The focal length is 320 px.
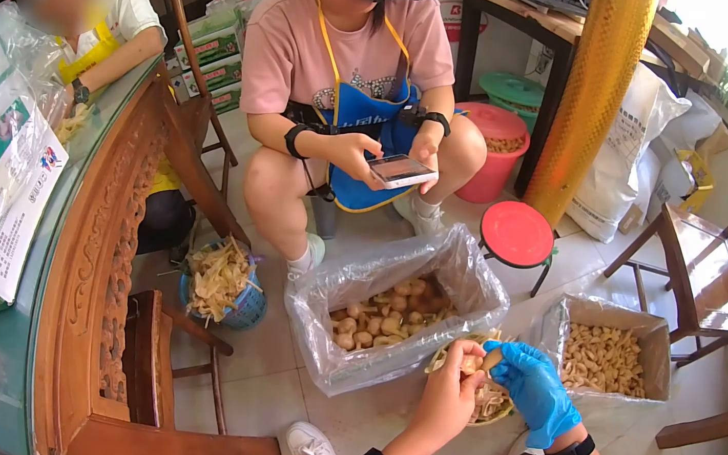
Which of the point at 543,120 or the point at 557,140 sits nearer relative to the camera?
the point at 557,140

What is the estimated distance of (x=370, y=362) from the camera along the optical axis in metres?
0.570

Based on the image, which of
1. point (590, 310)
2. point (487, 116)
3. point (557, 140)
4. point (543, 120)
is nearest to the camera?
point (590, 310)

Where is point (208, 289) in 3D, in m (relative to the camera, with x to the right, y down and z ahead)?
(-0.404, 0.150, 0.729)

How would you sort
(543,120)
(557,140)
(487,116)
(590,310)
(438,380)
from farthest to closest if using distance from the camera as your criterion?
(487,116)
(543,120)
(557,140)
(590,310)
(438,380)

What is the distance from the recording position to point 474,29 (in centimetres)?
110.4

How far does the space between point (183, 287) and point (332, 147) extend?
624 mm

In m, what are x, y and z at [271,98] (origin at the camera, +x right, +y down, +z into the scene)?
(-0.193, -0.271, 0.598)

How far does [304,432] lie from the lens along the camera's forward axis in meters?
0.676

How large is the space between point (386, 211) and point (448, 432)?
0.849 meters

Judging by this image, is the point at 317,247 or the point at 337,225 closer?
the point at 317,247

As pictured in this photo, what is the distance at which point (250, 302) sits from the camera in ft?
2.739

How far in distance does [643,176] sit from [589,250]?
0.409 m

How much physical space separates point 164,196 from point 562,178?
1112 millimetres

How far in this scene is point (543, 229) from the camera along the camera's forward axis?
0.792 m

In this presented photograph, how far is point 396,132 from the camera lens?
0.749 metres

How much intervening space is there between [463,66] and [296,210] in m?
1.090

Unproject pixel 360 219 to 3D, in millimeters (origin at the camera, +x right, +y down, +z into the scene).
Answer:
(-12, -29, 1083)

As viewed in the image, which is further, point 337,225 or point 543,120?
point 337,225

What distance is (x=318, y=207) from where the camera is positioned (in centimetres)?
104.8

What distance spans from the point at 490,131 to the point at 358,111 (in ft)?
1.704

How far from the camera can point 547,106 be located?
79.7 centimetres

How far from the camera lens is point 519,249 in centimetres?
76.2
